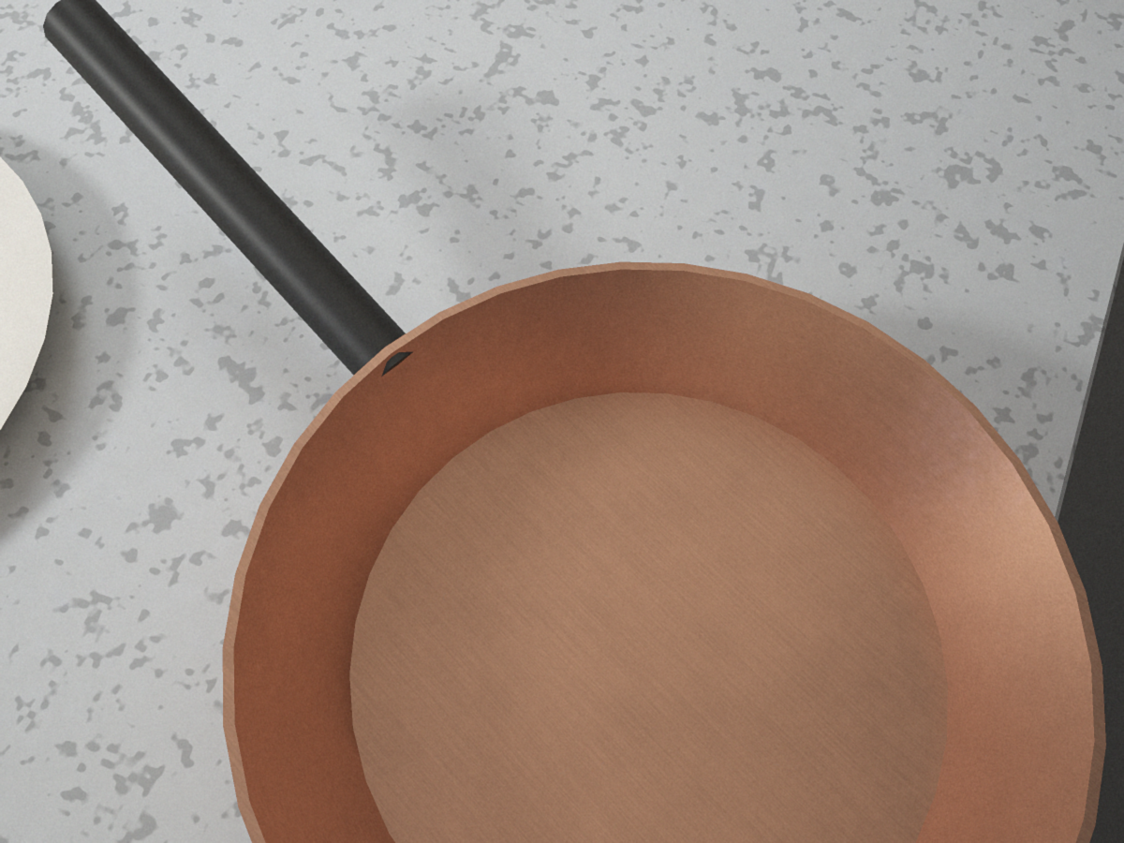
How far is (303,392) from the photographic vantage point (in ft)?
1.166

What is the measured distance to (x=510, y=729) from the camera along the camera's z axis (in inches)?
11.84

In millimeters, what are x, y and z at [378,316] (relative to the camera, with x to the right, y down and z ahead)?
(-58, -34, 317)

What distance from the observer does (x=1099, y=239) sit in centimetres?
39.0

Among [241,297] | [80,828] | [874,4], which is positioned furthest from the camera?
[874,4]

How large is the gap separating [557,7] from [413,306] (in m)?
0.168

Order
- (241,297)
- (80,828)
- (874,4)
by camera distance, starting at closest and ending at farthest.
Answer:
1. (80,828)
2. (241,297)
3. (874,4)

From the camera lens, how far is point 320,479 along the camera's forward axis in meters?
0.303

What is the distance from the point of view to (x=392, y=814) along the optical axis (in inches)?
11.40

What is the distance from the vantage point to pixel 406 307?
14.64 inches

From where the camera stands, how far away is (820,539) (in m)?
0.329

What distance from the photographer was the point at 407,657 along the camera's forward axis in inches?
12.20

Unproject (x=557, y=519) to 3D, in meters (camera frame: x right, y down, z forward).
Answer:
(-0.001, 0.033, 0.331)

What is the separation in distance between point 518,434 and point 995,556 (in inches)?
6.19

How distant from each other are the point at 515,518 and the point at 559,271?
83 millimetres

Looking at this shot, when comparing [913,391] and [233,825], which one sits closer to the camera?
[233,825]

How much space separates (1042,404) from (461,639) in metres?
0.222

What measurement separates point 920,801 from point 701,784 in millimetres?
65

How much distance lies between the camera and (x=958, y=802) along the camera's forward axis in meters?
0.286

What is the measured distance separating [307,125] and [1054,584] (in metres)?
0.324

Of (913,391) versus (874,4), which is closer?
(913,391)

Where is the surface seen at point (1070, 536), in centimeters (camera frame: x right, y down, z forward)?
(42.2, 9.5, 82.6)
